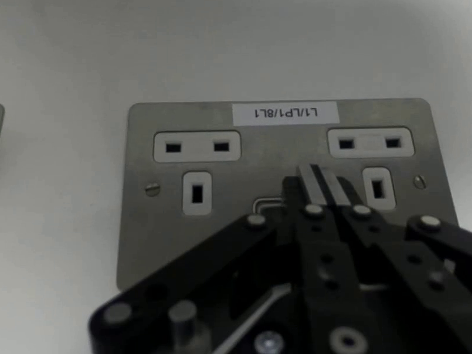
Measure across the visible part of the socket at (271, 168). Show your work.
True size ~ 14.9 cm
Endpoints: (123, 198), (437, 136)
Apparent size = sqrt((437 - 123)**2 + (198 - 136)**2) = 320 px
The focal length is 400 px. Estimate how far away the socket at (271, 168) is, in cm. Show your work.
Distance = focal length * true size / apparent size = 400 * 14.9 / 320 = 18.6 cm
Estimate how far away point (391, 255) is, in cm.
9.8
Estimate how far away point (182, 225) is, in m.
0.173
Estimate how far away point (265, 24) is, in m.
0.214
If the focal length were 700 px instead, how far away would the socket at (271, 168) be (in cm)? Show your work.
Distance = focal length * true size / apparent size = 700 * 14.9 / 320 = 32.6 cm
